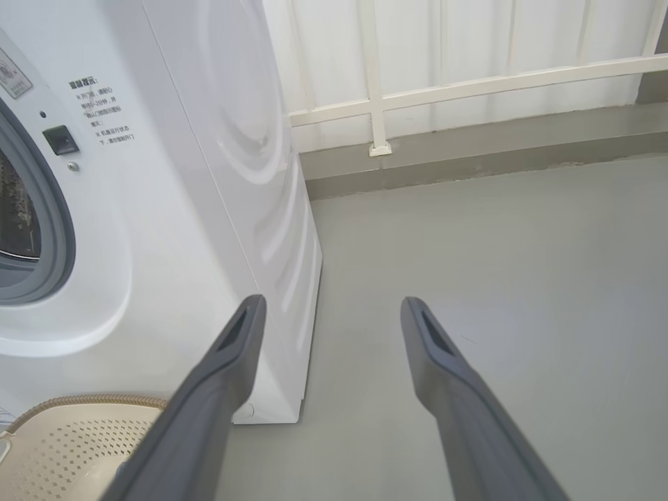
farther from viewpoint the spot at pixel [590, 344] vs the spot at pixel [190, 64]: The spot at pixel [590, 344].
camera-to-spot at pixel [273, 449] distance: 48.6 centimeters.
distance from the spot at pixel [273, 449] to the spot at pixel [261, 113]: 47.2 centimeters.
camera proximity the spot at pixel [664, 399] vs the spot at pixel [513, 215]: The spot at pixel [664, 399].
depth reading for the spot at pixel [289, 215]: 55.5 centimeters.
